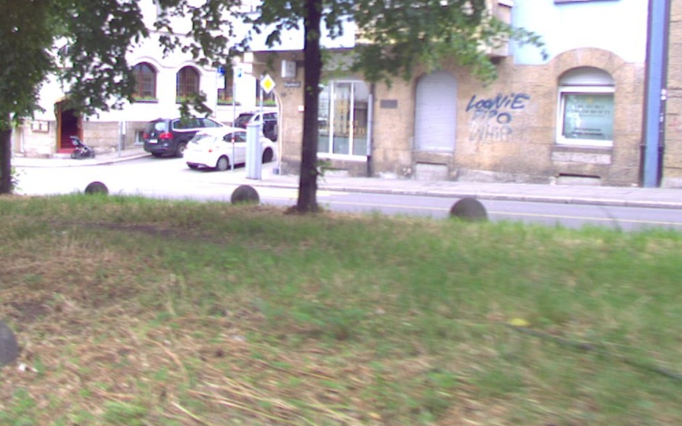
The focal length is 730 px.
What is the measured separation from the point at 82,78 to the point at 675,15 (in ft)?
45.3

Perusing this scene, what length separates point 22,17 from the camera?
846 cm

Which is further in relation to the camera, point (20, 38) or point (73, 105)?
point (20, 38)

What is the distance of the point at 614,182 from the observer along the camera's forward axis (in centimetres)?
1763

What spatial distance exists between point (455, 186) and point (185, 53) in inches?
432

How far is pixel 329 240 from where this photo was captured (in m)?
7.73

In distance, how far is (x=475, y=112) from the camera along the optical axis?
19442 mm

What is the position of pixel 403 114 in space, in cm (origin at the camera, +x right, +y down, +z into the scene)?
(173, -273, 2072)

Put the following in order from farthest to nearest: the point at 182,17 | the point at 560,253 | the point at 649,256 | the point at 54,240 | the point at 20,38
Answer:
the point at 182,17
the point at 20,38
the point at 54,240
the point at 560,253
the point at 649,256

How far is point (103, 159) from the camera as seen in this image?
3188cm

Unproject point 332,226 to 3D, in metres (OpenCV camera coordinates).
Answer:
(-0.11, 0.14, 8.52)

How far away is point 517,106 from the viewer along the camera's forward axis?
739 inches

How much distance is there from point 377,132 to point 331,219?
470 inches

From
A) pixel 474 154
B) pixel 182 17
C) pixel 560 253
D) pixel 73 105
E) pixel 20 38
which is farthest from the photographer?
pixel 474 154

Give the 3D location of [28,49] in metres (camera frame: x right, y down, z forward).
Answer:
(-3.92, -1.97, 8.69)

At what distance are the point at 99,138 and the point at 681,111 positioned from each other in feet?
78.3

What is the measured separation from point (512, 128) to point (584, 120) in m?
1.68

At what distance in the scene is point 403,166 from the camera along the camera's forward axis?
2088 centimetres

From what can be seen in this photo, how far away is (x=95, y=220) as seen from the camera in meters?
9.83

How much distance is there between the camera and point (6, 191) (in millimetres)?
19551

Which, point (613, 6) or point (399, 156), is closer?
point (613, 6)

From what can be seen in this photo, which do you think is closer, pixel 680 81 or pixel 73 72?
pixel 73 72

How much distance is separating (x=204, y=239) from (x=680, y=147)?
12477mm
